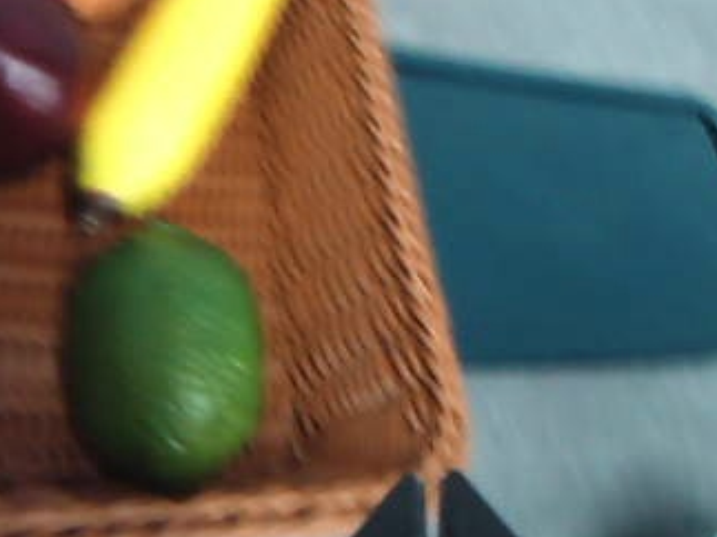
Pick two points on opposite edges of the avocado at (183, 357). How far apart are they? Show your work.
True span ≈ 5.6 cm
Opposite edges: (65, 357), (263, 357)
Apparent span = 263 − 65 = 198 px
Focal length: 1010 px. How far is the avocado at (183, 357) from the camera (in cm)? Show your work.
Distance from the camera = focal length × true span ÷ apparent span = 1010 × 5.6 ÷ 198 = 28.6 cm
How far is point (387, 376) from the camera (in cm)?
32.9
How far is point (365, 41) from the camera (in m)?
0.379
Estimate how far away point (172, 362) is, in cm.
27.8
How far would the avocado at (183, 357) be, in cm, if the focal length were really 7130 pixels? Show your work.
Distance from the camera = focal length × true span ÷ apparent span = 7130 × 5.6 ÷ 198 = 201.7 cm
